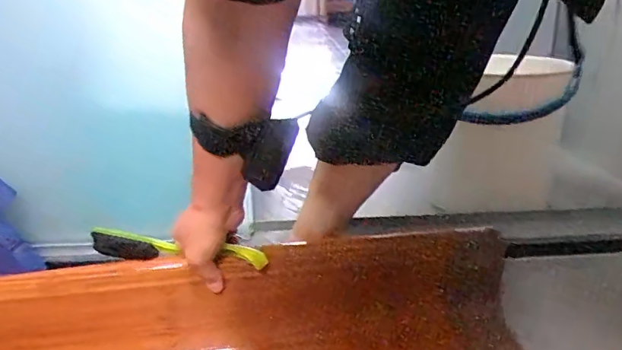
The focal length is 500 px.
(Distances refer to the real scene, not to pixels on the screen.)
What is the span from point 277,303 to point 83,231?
490 mm

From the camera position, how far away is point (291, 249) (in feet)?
2.09

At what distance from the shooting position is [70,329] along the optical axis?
576 mm

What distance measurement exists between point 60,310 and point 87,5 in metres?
0.35

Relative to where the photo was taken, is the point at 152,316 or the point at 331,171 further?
the point at 331,171

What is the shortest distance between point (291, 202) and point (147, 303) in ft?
1.51

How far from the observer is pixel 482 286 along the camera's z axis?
0.62 metres

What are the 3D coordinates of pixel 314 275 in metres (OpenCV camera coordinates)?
(0.004, 0.125, 0.623)

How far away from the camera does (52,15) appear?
1.646ft

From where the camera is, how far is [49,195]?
0.80 meters

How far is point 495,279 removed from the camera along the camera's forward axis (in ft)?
2.05

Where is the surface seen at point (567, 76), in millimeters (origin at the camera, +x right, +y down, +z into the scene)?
(418, -160, 814)

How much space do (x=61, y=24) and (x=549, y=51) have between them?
3.267 ft

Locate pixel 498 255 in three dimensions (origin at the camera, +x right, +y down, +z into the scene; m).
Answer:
(0.239, 0.102, 0.636)

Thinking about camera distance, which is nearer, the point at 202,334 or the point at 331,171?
the point at 202,334

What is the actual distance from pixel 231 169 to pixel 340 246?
0.20m

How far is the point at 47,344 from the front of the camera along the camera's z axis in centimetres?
56.5

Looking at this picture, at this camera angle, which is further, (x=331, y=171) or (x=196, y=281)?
(x=331, y=171)

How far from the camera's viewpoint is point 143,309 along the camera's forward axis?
1.931 feet

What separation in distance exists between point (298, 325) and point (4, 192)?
1.664 ft

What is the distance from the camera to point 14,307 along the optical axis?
55.8 centimetres
